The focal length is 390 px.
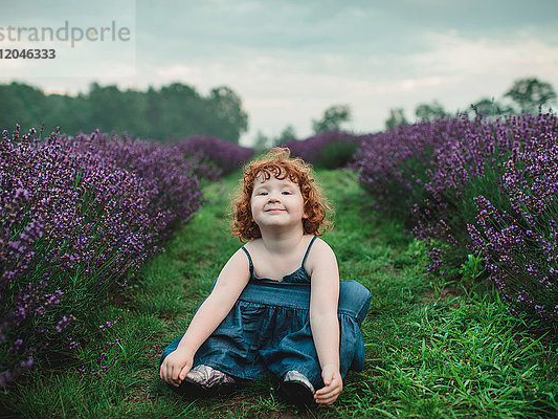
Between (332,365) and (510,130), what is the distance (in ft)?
8.85

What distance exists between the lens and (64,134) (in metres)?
3.42

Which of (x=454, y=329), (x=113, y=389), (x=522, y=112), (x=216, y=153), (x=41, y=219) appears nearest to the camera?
(x=41, y=219)

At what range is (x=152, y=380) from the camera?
1.90m

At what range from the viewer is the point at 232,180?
31.3 feet

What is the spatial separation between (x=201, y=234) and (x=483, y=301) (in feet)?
9.97

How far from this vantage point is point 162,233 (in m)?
3.63

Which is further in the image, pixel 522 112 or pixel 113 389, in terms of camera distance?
pixel 522 112

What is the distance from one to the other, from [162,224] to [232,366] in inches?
65.0

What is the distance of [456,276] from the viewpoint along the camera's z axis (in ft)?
9.32

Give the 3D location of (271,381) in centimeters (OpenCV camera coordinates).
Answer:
(-3, 80, 183)

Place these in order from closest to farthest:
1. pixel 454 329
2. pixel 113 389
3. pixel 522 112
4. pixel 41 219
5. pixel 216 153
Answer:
pixel 41 219
pixel 113 389
pixel 454 329
pixel 522 112
pixel 216 153

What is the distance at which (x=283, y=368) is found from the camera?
5.56 ft

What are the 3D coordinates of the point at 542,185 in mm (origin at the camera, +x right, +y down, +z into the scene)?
(1359, -121, 1969)

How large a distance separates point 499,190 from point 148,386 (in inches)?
91.5

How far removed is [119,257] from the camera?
89.0 inches

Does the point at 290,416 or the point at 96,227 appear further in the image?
the point at 96,227

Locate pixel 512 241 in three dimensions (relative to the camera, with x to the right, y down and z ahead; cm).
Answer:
(122, 17, 200)

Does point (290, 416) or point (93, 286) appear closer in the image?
point (290, 416)

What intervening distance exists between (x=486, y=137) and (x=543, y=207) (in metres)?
1.27

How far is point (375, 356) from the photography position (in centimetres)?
202

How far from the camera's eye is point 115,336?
7.12 ft

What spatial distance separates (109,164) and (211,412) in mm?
1964
